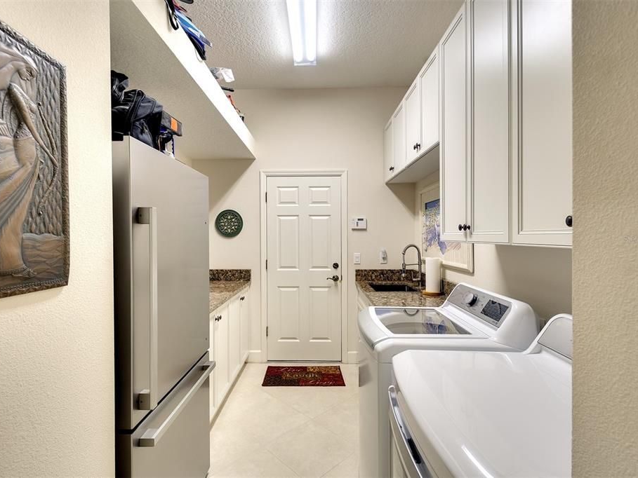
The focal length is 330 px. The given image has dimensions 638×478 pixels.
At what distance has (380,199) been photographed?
345cm

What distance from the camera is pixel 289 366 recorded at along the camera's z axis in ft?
11.1

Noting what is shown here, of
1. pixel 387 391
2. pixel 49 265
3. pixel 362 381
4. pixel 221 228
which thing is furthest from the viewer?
pixel 221 228

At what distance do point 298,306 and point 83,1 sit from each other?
9.76 feet

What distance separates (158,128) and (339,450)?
2.07 metres

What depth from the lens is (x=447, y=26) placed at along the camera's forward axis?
7.86 ft

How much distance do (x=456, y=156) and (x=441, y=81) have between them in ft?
1.64

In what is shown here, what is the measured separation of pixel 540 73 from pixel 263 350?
319cm

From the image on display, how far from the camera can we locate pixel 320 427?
231 centimetres

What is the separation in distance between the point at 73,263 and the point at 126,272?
0.22 metres

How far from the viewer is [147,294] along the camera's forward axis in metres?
1.10

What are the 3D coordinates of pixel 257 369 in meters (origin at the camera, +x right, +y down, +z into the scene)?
(-0.61, 1.30, 3.28)

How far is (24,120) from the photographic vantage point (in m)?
0.65

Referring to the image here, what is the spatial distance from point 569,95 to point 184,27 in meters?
1.54

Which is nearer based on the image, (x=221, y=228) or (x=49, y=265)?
(x=49, y=265)

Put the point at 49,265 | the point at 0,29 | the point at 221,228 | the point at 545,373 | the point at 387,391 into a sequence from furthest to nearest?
the point at 221,228, the point at 387,391, the point at 545,373, the point at 49,265, the point at 0,29

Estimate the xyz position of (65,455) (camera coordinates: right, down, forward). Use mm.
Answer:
(-629, 538, 795)

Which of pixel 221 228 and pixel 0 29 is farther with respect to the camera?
pixel 221 228

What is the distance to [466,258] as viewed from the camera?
236 centimetres

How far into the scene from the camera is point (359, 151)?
3451 millimetres

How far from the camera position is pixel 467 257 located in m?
2.33

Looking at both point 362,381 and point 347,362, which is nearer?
point 362,381

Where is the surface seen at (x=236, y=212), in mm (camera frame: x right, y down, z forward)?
(-864, -276, 3436)
